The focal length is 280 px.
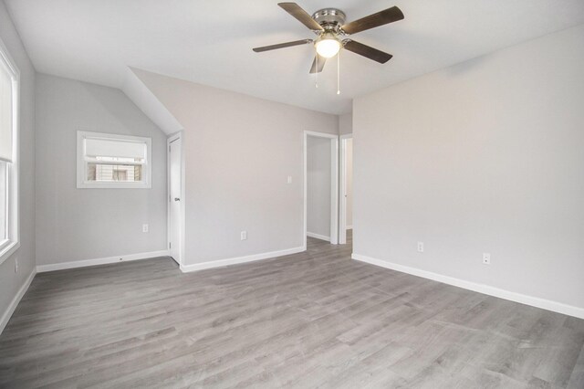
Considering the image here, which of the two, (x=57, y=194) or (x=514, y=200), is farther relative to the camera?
(x=57, y=194)

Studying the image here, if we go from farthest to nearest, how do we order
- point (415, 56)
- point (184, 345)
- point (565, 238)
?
point (415, 56) > point (565, 238) > point (184, 345)

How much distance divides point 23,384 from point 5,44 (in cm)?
250

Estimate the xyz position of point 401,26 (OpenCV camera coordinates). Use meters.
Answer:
(0.94, -1.45, 2.37)

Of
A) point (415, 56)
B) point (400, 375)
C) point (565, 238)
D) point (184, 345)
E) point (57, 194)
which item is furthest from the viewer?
point (57, 194)

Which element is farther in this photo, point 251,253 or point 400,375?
point 251,253

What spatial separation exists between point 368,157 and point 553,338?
9.07 feet

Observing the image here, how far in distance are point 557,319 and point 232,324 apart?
2810 millimetres

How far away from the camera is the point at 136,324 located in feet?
7.59

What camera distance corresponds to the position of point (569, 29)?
2424 millimetres

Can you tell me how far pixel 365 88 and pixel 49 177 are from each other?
4396 mm

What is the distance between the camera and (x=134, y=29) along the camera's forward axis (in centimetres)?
248

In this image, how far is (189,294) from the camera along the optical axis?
9.63 ft

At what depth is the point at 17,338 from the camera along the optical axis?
2.06 meters

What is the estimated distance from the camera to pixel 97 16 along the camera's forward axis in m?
2.30

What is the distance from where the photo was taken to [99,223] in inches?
155

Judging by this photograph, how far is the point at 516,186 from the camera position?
108 inches

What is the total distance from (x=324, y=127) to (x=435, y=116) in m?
2.16

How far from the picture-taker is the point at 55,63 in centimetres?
323

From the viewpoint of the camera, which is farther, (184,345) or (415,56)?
(415,56)

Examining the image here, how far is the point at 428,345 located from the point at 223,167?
10.4 feet

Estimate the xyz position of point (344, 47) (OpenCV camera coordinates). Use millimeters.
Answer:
(435, -1222, 2287)

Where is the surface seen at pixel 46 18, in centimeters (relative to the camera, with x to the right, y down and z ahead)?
(-208, -149, 235)
